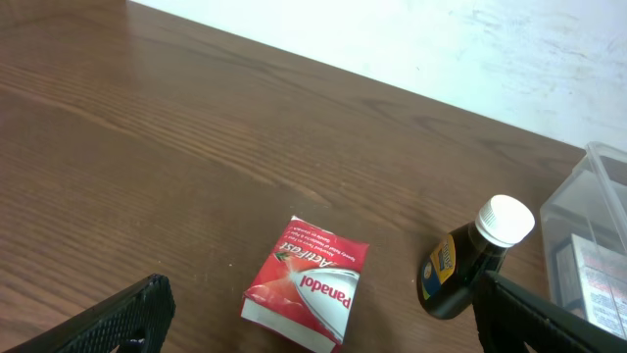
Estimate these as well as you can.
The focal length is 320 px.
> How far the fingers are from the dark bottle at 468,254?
about 16.9 cm
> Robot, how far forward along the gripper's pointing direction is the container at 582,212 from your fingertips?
about 19.6 cm
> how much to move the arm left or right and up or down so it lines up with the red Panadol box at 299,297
1.1 cm to the left, then 9.6 cm down
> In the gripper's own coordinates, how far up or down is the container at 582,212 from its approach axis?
9.7 cm down
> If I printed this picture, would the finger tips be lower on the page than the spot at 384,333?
no
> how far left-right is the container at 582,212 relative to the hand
26.5 cm to the right
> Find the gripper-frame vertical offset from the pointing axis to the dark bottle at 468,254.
7.5 cm down
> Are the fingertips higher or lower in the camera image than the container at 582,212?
lower
